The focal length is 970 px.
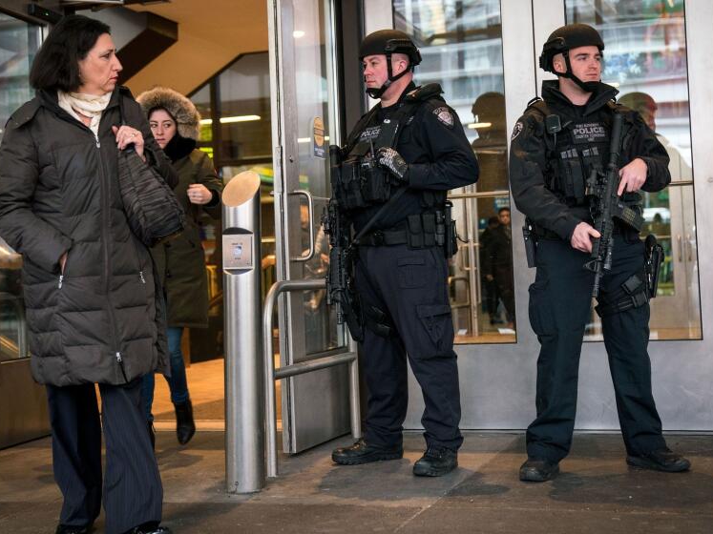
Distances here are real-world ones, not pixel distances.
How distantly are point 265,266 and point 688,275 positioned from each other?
5899 millimetres

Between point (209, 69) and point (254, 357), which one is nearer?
point (254, 357)

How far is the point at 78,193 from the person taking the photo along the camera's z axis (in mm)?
2911

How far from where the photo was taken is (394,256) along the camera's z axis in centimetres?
392

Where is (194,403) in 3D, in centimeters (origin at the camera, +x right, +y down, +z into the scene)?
(-107, 90, 637)

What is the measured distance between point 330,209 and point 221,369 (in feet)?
15.6

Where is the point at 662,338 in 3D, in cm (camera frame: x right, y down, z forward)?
(144, 34, 457)

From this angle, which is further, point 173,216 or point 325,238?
point 325,238

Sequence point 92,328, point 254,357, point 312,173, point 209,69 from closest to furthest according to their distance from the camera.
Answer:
1. point 92,328
2. point 254,357
3. point 312,173
4. point 209,69

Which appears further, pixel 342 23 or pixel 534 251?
pixel 342 23

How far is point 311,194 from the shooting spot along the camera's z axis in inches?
183

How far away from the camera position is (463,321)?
191 inches

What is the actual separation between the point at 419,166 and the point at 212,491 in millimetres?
1499

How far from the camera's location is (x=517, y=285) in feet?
15.5

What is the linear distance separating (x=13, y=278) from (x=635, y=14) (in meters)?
3.46

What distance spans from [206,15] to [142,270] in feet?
18.0

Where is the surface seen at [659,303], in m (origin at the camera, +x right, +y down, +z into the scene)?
(1.45, 0.18, 4.66)

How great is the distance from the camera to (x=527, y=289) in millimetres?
4714

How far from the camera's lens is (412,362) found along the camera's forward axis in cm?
392

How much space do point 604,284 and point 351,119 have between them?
174cm

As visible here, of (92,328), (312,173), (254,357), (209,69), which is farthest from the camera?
(209,69)

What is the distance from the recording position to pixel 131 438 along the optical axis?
2951 millimetres

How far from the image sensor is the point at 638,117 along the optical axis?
3767 millimetres
